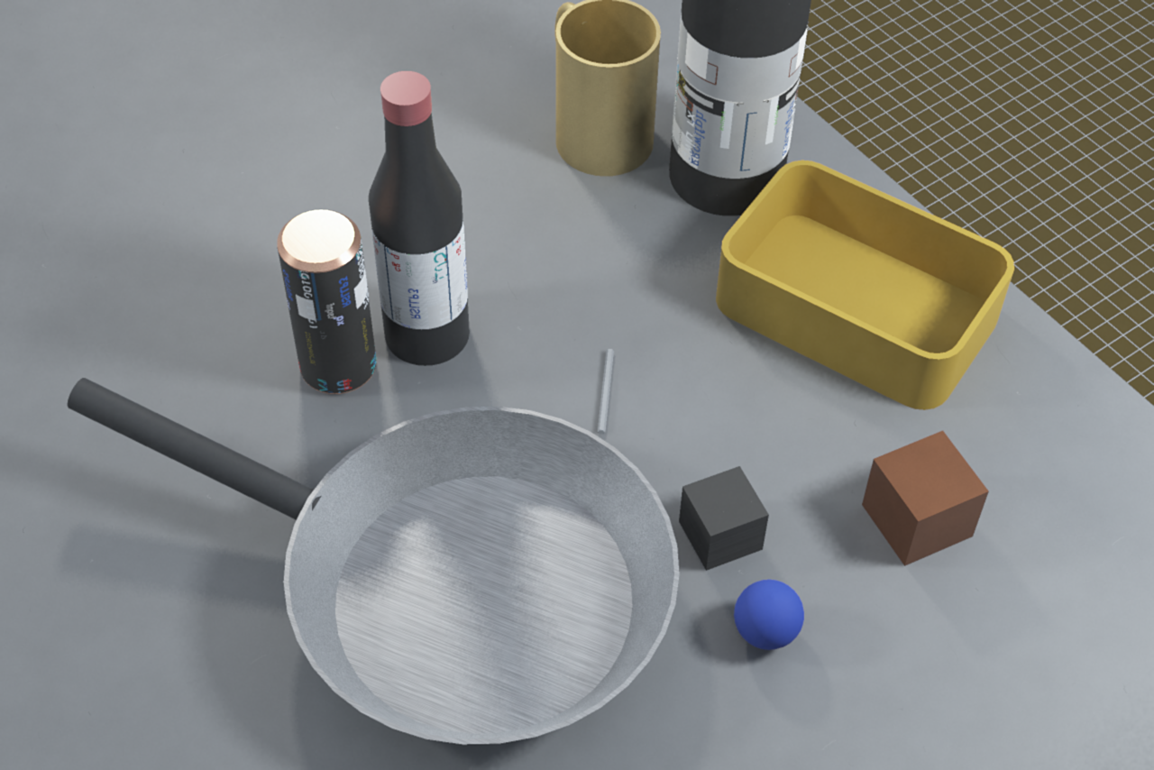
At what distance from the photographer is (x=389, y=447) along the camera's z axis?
1121mm

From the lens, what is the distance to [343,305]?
3.673ft

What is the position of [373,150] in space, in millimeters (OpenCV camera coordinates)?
(-156, -181, 1338)

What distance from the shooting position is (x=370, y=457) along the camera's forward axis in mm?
1115

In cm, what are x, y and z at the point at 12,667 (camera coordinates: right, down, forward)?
(-34.5, 17.3, 106.2)

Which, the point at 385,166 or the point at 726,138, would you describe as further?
the point at 726,138

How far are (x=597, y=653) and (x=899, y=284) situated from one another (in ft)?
1.23

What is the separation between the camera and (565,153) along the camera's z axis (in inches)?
52.18

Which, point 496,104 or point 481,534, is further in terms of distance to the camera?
point 496,104

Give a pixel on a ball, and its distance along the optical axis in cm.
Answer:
(769, 614), 104.5 cm

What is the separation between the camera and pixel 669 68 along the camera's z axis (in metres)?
1.40

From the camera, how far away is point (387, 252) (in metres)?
1.13

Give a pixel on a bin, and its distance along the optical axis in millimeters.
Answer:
(865,279), 1259 millimeters

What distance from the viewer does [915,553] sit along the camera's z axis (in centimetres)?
110.6

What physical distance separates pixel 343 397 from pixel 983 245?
17.93 inches

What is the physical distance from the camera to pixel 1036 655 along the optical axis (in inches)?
42.33

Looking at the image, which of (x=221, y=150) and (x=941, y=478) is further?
(x=221, y=150)

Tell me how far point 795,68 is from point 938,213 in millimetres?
1193

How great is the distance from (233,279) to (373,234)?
0.564 feet
